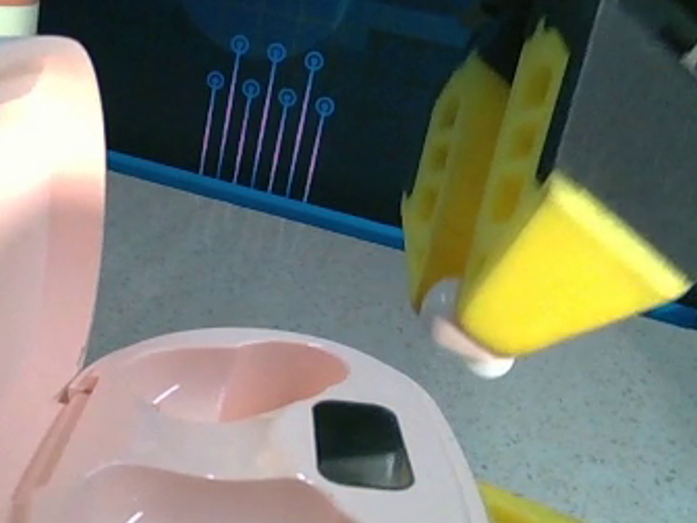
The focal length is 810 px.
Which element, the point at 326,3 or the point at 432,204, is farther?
the point at 326,3

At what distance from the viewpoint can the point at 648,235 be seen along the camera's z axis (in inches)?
6.09

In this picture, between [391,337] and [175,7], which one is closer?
[391,337]

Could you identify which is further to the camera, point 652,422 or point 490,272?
point 652,422

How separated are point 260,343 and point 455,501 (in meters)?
0.032

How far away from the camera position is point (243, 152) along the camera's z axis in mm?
791

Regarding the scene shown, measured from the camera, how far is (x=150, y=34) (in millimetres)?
765

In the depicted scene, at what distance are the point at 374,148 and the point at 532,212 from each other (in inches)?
24.40

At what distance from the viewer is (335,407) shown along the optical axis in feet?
0.295

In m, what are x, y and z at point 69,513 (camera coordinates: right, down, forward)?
(-0.025, 0.023, 0.070)

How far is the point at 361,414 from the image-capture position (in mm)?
90

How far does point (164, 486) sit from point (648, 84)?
0.119 m

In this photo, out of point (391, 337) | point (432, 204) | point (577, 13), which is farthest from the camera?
point (391, 337)

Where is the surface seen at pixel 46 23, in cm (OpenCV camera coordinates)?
(-30.7, -24.2, 78.2)

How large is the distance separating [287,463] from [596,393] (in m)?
0.509

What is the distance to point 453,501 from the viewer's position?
0.081 m

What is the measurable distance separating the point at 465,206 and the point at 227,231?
494 millimetres

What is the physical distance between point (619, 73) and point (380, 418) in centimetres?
9.3

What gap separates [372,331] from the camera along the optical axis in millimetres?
565

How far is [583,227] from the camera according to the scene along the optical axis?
0.152m

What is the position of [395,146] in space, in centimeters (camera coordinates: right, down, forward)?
(4.2, -10.7, 76.0)

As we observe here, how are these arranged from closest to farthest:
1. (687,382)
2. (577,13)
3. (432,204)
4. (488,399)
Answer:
(577,13)
(432,204)
(488,399)
(687,382)

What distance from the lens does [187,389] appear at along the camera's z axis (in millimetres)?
97
